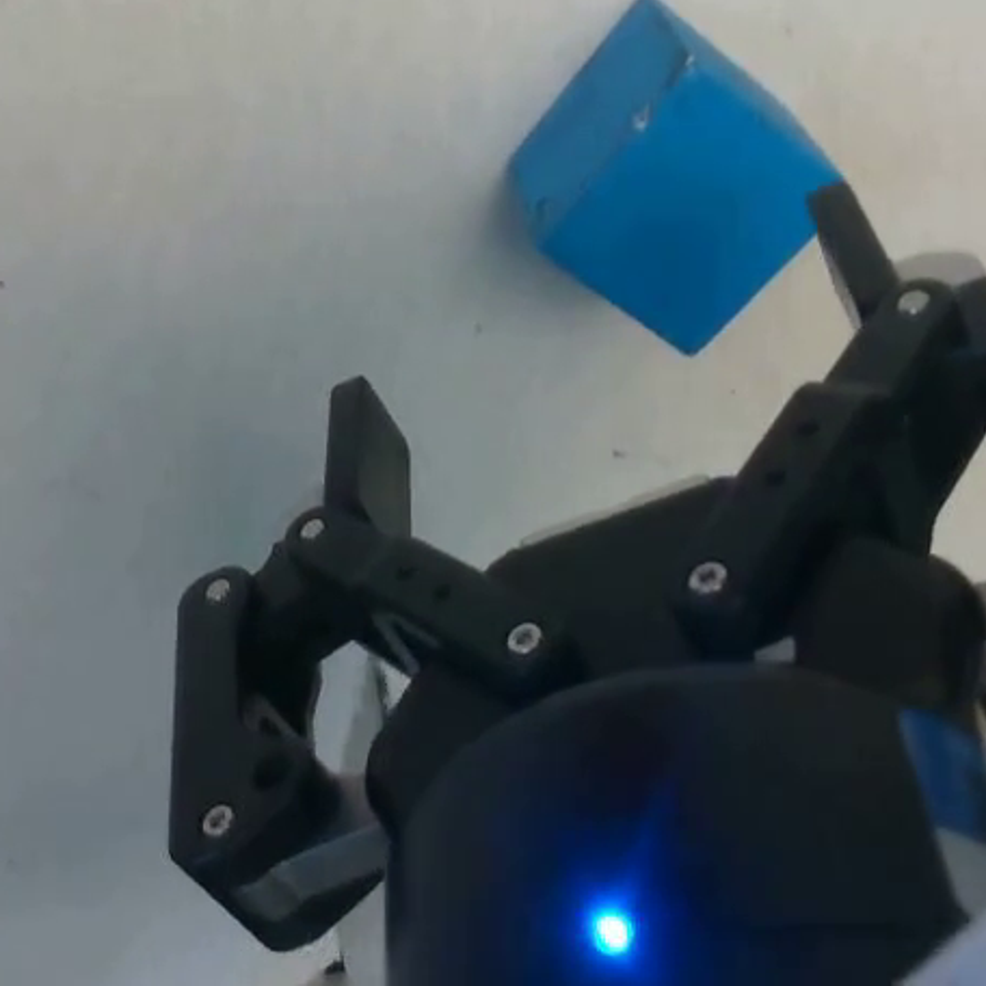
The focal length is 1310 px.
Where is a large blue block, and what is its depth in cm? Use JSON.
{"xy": [669, 171], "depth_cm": 27.4}
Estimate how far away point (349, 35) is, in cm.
29.8
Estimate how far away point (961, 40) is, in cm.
30.9
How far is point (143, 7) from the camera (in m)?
0.292
